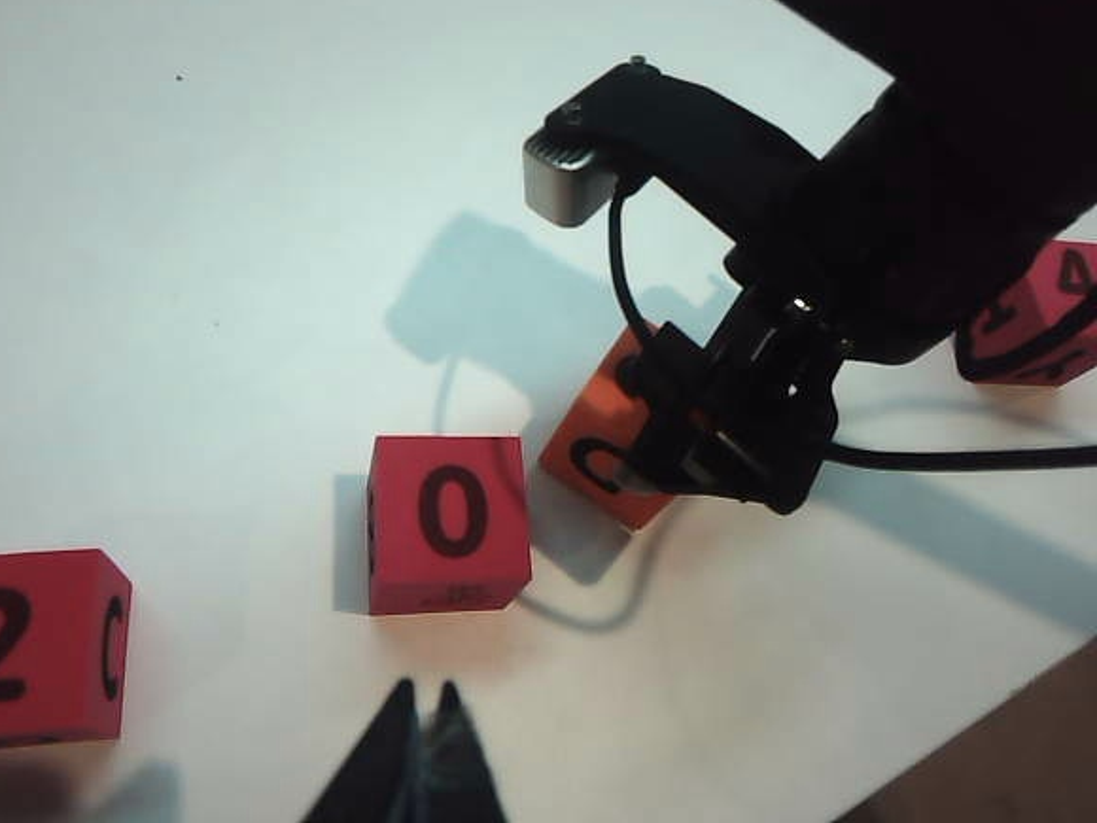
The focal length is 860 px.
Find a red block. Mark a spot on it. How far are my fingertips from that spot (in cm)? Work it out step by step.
Where the fingertips would meet: at (424, 715), depth ≈ 9.5 cm
Red block: at (10, 644), depth ≈ 24.2 cm
Ahead = object depth - fingertip depth = 24.2 - 9.5 = 14.7 cm
Right of the fingertips ≈ -13.0 cm
Down from the fingertips ≈ 3.9 cm
Straight-line distance = √(ahead² + right² + down²) = √(14.7² + (-13.0)² + 3.9²) = 20.0 cm
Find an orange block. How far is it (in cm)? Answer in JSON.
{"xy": [602, 411], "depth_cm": 30.3}
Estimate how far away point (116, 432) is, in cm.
32.5
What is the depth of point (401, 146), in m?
0.410
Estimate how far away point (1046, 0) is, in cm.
16.3
